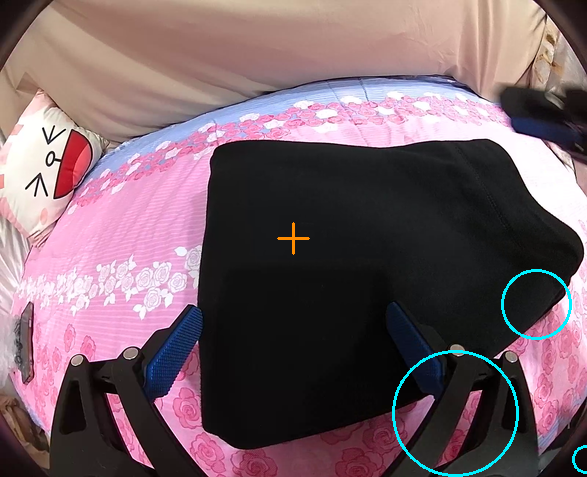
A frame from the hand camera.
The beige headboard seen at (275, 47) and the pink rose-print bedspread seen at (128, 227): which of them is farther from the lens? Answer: The beige headboard, I'd say.
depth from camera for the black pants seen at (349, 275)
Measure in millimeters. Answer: Maybe 117 mm.
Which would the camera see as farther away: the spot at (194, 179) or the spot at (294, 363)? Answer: The spot at (194, 179) is the farther one.
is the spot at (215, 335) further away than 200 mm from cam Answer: No
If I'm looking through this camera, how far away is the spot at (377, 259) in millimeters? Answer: I'd estimate 121 mm.
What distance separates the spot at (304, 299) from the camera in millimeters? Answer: Roughly 113 mm from the viewpoint.
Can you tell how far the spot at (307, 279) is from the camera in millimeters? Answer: I'd say 117 mm.
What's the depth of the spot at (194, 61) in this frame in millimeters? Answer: 297 mm from the camera.
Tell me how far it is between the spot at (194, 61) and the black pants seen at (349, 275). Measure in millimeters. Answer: 451 mm or so.
